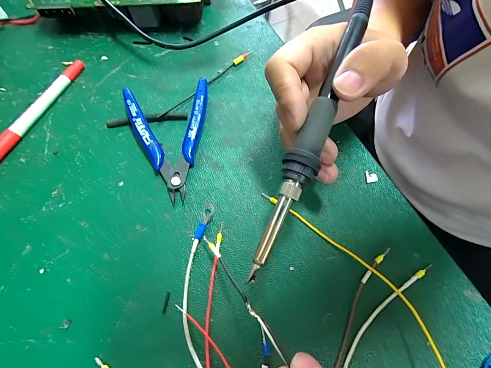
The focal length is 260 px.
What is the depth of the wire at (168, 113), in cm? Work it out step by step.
Endpoints: (106, 126), (250, 54)
Actual span ≈ 15.7 cm
Apparent span = √((250 - 106)² + (126 - 54)²) = 161 px
Distance = focal length · actual span / apparent span = 260 · 15.7 / 161 = 25.4 cm
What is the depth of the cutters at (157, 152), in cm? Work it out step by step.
Endpoints: (204, 78), (173, 205)
Actual span ≈ 11.4 cm
Apparent span = √((204 - 173)² + (205 - 78)²) = 131 px
Distance = focal length · actual span / apparent span = 260 · 11.4 / 131 = 22.6 cm
